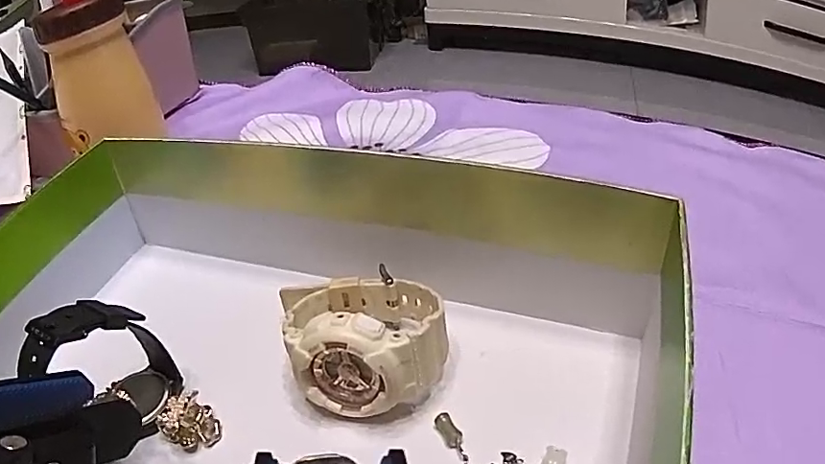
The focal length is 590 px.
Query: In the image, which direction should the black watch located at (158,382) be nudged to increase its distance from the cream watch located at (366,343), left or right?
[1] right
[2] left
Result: 2
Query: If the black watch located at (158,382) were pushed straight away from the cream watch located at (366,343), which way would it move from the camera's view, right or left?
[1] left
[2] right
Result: 1
